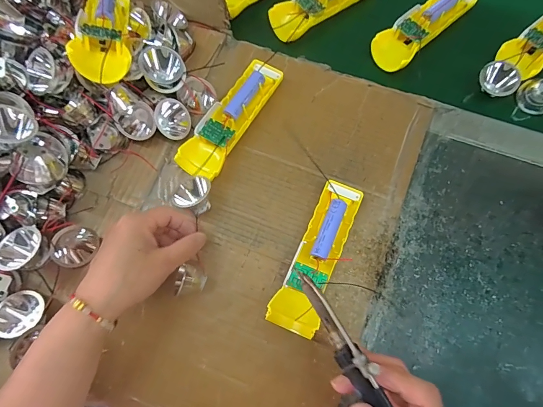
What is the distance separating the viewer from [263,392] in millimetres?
308

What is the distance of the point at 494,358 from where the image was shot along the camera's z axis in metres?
0.31

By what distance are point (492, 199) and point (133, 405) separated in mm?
429

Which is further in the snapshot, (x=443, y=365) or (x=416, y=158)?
(x=416, y=158)

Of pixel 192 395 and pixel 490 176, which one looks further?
pixel 490 176

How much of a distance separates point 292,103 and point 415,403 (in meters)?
0.32

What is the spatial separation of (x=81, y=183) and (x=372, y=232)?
0.32 meters

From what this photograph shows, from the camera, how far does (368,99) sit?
0.39m

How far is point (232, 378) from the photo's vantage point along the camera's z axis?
1.033ft

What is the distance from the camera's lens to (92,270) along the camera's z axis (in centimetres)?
27.2

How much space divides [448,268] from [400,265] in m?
0.05

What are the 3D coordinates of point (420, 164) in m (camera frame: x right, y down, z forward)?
(0.169, -0.043, 0.372)

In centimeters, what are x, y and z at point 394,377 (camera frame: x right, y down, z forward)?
(8.2, 11.7, 21.0)

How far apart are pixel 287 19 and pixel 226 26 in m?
0.08

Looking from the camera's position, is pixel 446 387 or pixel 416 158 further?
pixel 416 158

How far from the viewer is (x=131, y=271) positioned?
0.869ft

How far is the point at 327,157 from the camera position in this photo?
0.38 metres

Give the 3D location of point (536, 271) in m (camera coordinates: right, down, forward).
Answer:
(0.273, 0.071, 0.326)

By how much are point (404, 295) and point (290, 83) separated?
0.28 metres

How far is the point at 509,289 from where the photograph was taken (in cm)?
32.5

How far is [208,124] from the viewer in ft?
1.22
